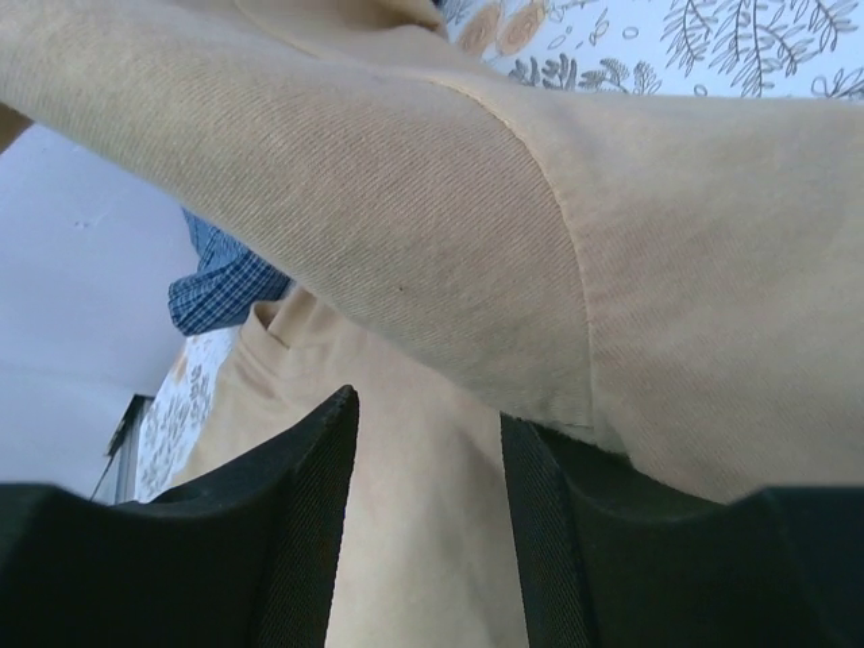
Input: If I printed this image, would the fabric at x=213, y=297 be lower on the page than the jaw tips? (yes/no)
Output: no
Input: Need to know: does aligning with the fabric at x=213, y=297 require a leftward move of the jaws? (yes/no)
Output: yes
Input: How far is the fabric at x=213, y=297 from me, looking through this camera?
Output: about 33.8 cm
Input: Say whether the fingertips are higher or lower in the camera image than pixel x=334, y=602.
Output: higher
